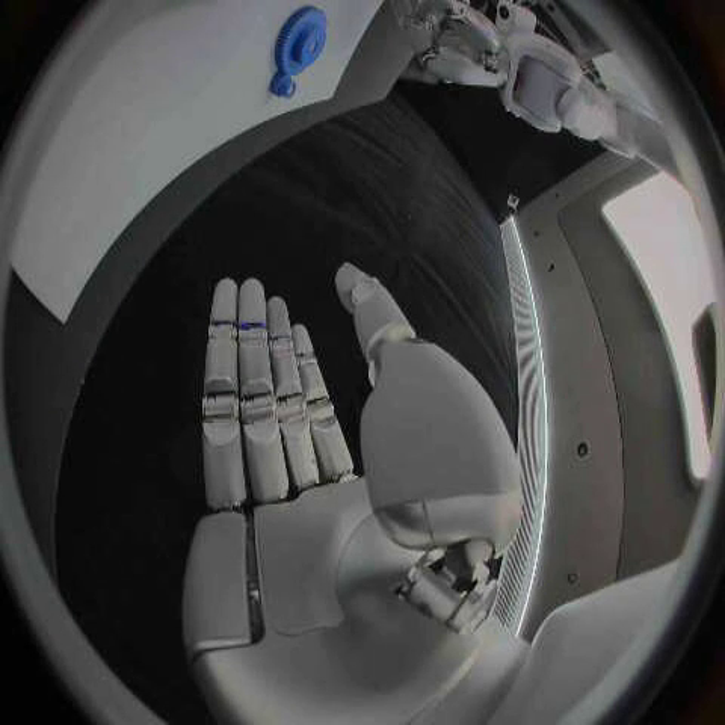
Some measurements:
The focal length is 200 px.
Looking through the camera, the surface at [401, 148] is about 4.0 feet away.
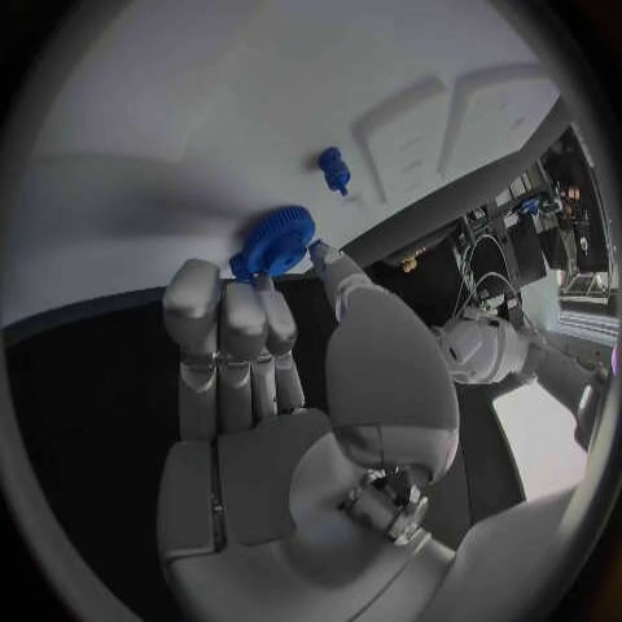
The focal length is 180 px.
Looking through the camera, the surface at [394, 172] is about 0.4 feet away.
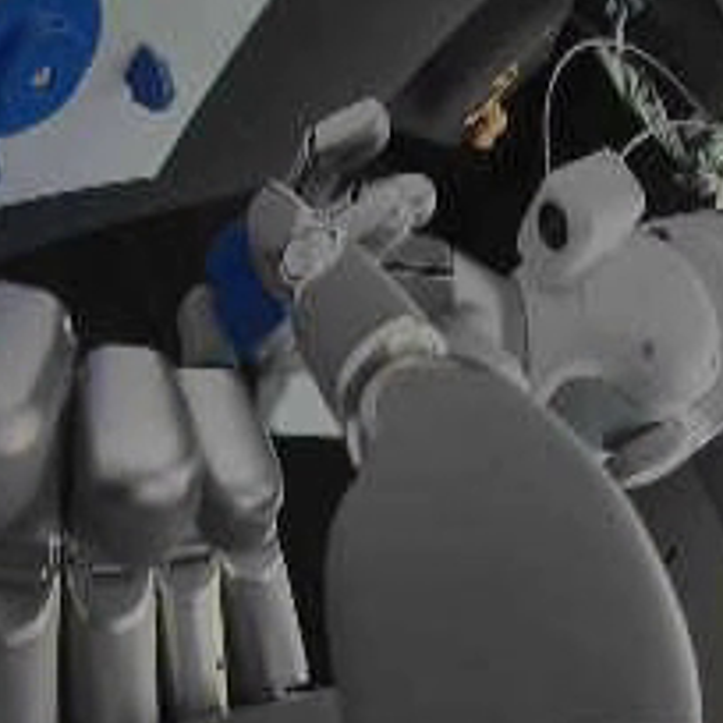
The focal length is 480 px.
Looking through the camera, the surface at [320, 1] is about 1.0 feet away.
